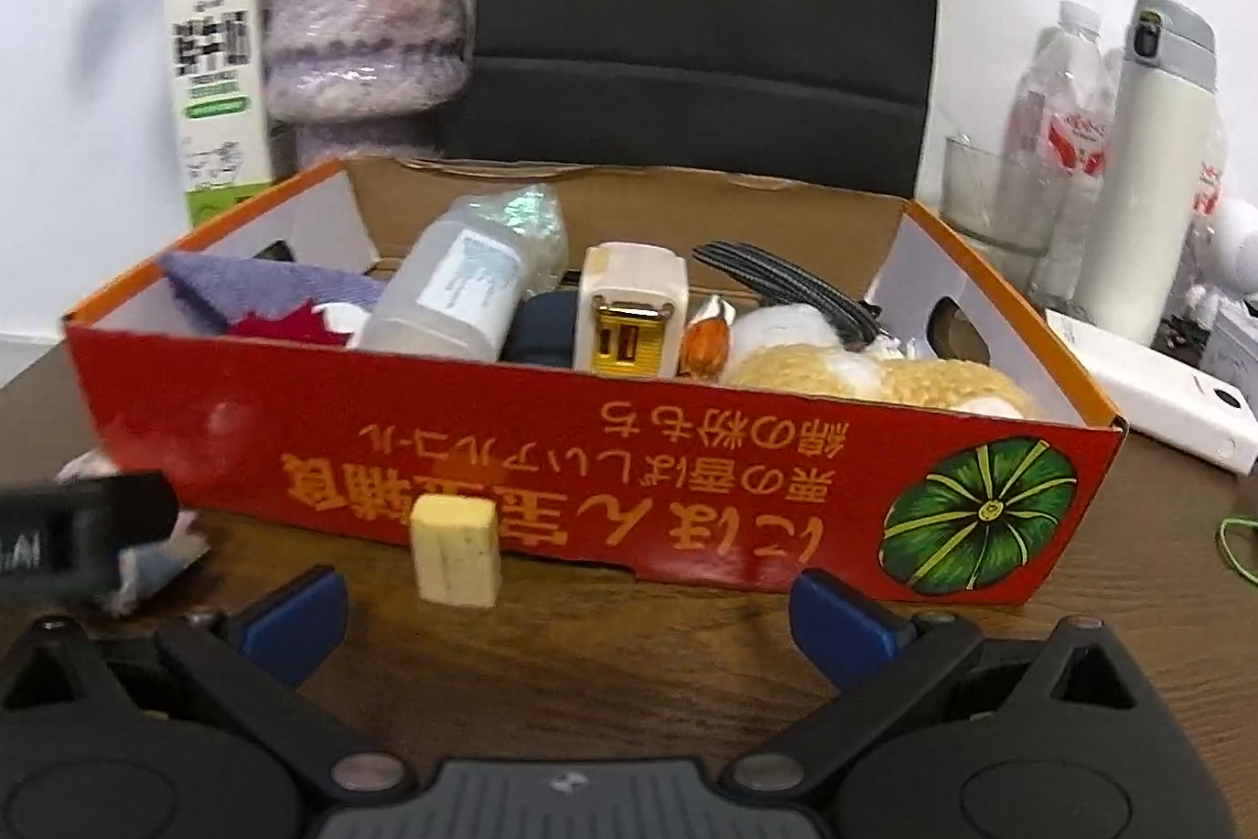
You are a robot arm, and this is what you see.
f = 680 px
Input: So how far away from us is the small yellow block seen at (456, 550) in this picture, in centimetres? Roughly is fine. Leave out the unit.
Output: 17
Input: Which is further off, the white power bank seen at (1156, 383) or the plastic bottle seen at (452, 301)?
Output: white power bank
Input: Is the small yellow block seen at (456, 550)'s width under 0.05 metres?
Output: yes
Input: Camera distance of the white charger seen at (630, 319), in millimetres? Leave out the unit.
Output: 209
